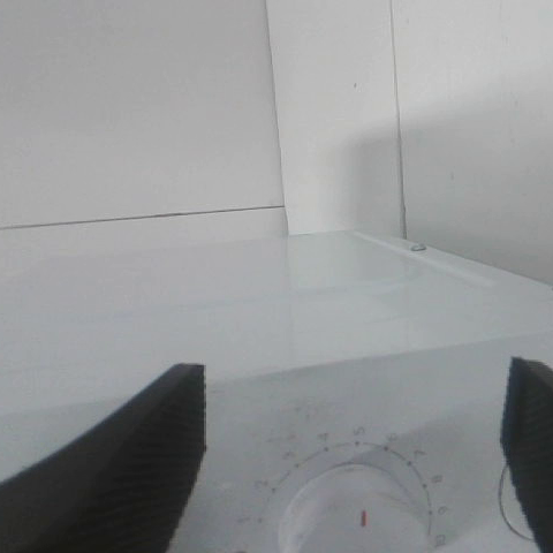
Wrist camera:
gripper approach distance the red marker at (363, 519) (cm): 0.6
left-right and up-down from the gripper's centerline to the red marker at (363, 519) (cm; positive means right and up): [+0.2, -3.7]
